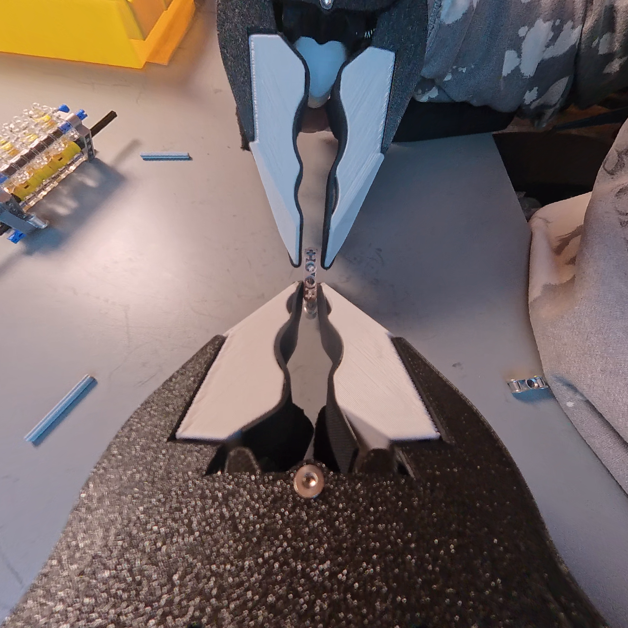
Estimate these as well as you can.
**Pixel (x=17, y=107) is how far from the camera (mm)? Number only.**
241

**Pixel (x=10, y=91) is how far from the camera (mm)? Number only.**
248

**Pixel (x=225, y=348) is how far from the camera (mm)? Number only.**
91

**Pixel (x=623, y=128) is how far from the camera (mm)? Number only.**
192

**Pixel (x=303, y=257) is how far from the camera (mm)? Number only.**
198

